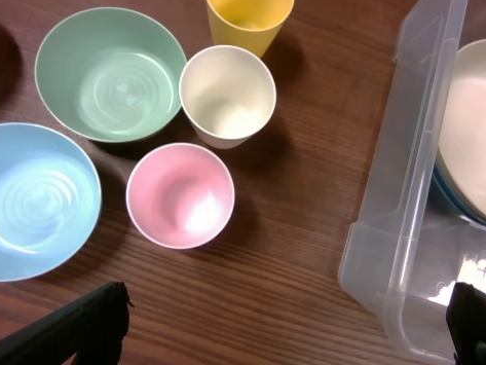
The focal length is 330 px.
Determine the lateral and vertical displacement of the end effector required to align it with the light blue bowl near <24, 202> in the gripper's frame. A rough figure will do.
23 centimetres left; 7 centimetres down.

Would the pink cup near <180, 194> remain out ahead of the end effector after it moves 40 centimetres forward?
No.

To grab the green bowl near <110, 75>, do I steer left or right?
Left.

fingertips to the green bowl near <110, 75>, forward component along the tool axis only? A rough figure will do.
26 centimetres.

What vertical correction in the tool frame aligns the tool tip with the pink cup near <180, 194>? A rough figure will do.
8 centimetres down.

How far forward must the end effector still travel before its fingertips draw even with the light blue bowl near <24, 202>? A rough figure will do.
18 centimetres.

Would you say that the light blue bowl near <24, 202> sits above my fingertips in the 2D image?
Yes.

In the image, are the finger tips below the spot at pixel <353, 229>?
Yes.

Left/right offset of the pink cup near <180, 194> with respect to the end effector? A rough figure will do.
10 centimetres left.

